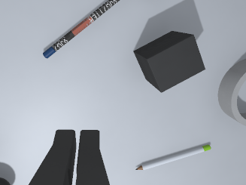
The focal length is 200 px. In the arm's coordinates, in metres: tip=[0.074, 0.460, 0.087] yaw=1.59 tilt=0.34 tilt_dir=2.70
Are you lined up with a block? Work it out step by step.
Block: pixel (170, 60)
Going straight down, the gripper lands at: (72, 63)
Offset right in the image ≈ 0.100 m
Offset up in the image ≈ 0.012 m
Image right, in the arm's axes = (cos(yaw), sin(yaw)) = (cos(1.59), sin(1.59)) = (-0.019, 1.000)
Image up, in the arm's axes = (-sin(yaw), cos(yaw)) = (-1.000, -0.019)
Move = offset right × image right + offset up × image up = 0.100 × (-0.019, 1.000) + 0.012 × (-1.000, -0.019) = (-0.014, 0.100) m
Target = tip + move = (0.074, 0.460) + (-0.014, 0.100) = (0.060, 0.560) m
Distance to move = √((-0.014)² + 0.100²) = 0.101 m
Lined up (within 0.02 m)? 0.101 ≥ 0.02, so no
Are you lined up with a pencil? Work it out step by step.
Pencil: pixel (91, 18)
Going straight down, the gripper lands at: (72, 63)
Offset right in the image ≈ 0.023 m
Offset up in the image ≈ 0.053 m
Image right, in the arm's axes = (cos(yaw), sin(yaw)) = (cos(1.59), sin(1.59)) = (-0.019, 1.000)
Image up, in the arm's axes = (-sin(yaw), cos(yaw)) = (-1.000, -0.019)
Move = offset right × image right + offset up × image up = 0.023 × (-0.019, 1.000) + 0.053 × (-1.000, -0.019) = (-0.053, 0.022) m
Target = tip + move = (0.074, 0.460) + (-0.053, 0.022) = (0.021, 0.482) m
Distance to move = √((-0.053)² + 0.022²) = 0.057 m
Lined up (within 0.02 m)? 0.057 ≥ 0.02, so no
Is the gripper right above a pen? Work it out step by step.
Pen: pixel (174, 157)
Going straight down, the gripper lands at: (72, 63)
Offset right in the image ≈ 0.141 m
Offset up in the image ≈ -0.142 m
Image right, in the arm's axes = (cos(yaw), sin(yaw)) = (cos(1.59), sin(1.59)) = (-0.019, 1.000)
Image up, in the arm's axes = (-sin(yaw), cos(yaw)) = (-1.000, -0.019)
Move = offset right × image right + offset up × image up = 0.141 × (-0.019, 1.000) + (-0.142) × (-1.000, -0.019) = (0.139, 0.144) m
Target = tip + move = (0.074, 0.460) + (0.139, 0.144) = (0.213, 0.604) m
Distance to move = √(0.139² + 0.144²) = 0.200 m
Lined up (within 0.02 m)? 0.200 ≥ 0.02, so no
